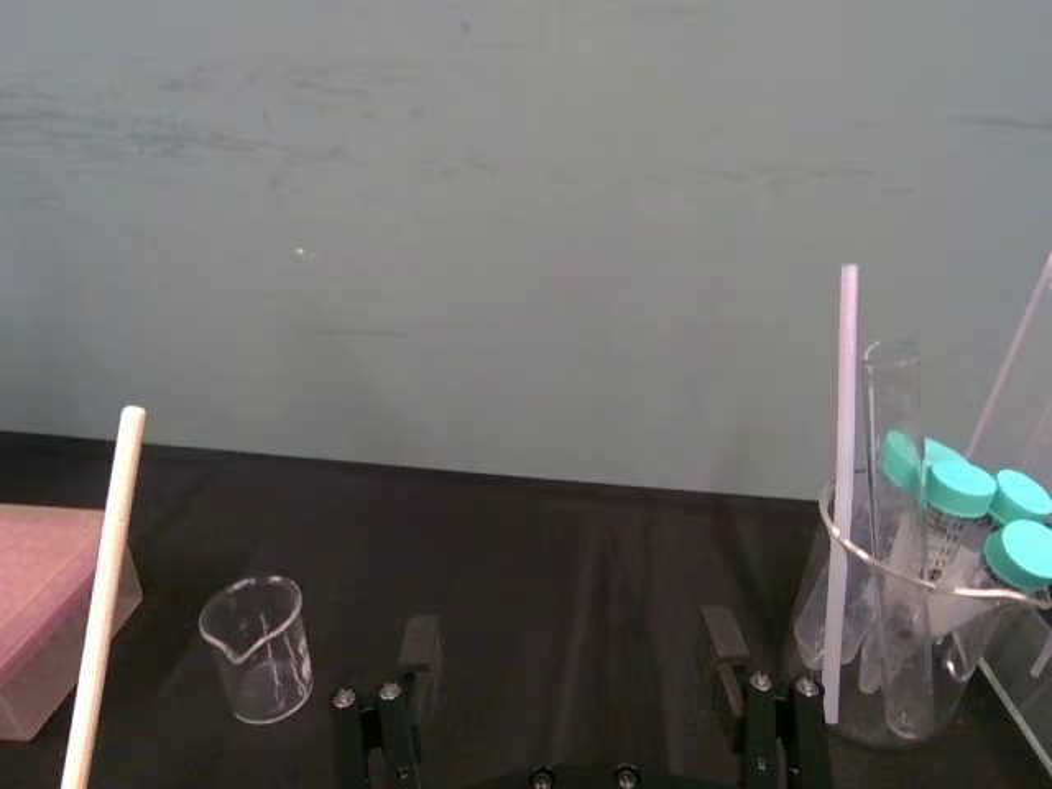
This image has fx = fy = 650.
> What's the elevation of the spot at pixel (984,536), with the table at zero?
around 10.4 cm
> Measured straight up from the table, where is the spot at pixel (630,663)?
around 0.0 cm
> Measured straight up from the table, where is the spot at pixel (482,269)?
around 5.1 cm
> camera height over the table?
around 25.7 cm
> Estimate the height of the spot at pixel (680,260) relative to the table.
around 7.2 cm
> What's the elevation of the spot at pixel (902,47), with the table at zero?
around 26.4 cm
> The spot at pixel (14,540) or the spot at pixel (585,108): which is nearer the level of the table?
the spot at pixel (14,540)
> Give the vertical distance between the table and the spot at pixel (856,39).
around 26.8 cm
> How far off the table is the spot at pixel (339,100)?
around 20.4 cm
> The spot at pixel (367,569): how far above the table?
around 0.0 cm
